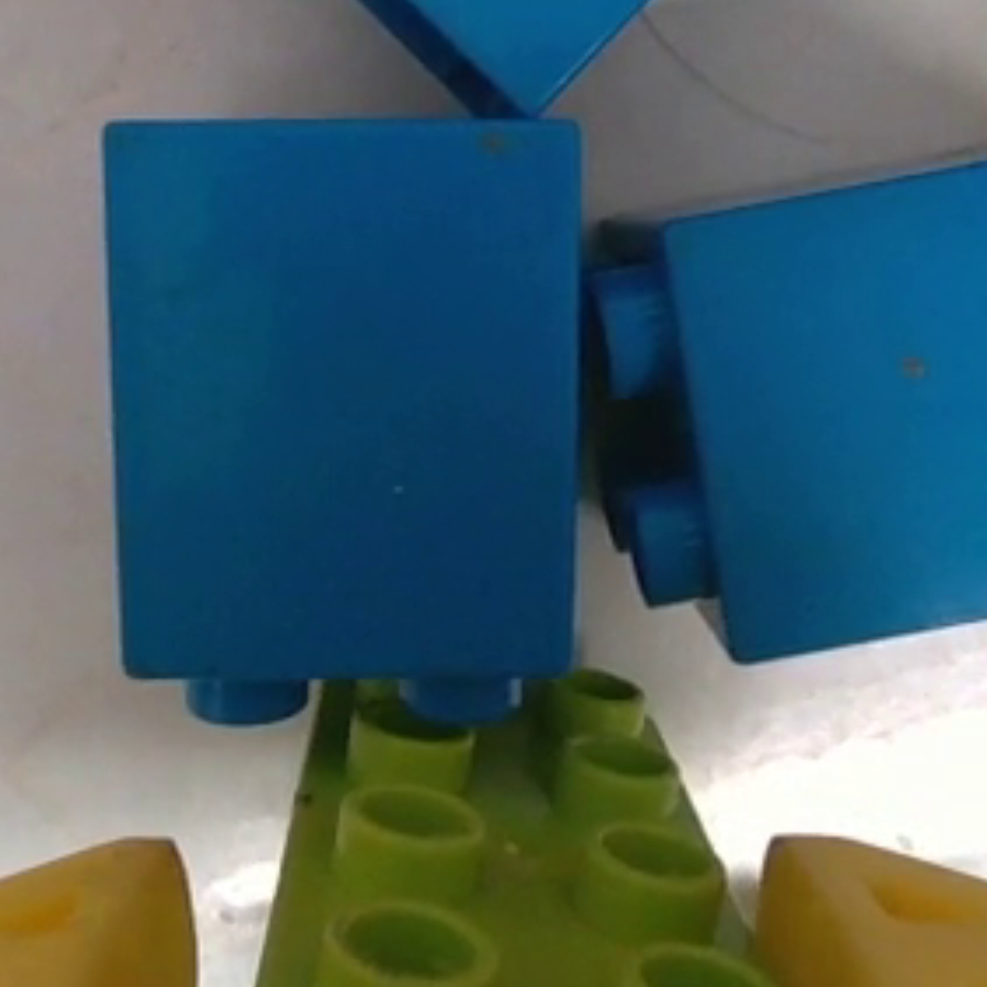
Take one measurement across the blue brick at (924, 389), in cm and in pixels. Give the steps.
Physical span ≈ 3.1 cm
Endpoints: (886, 179), (967, 619)
Span in the image = sqrt((967 - 886)^2 + (619 - 179)^2) = 447 px
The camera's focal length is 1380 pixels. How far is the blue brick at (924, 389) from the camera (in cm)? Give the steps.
Depth = focal length * physical span / span in the image = 1380 * 3.1 / 447 = 9.6 cm
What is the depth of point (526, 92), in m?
0.091
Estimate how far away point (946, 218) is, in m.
0.092
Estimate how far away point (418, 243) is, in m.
0.091
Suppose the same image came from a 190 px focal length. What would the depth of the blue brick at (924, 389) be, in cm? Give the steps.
Depth = focal length * physical span / span in the image = 190 * 3.1 / 447 = 1.3 cm
